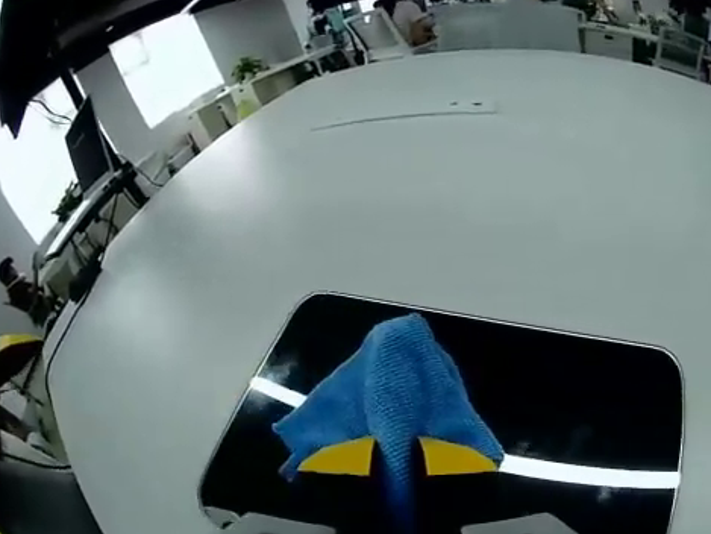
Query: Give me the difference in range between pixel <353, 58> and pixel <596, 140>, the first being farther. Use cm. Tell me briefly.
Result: 291.2 cm farther.
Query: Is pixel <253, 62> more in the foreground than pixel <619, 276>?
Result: No
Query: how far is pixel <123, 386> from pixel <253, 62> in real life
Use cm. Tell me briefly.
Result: About 414.6 cm.
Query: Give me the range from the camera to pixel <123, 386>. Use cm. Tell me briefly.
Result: It's roughly 23.2 cm from the lens.
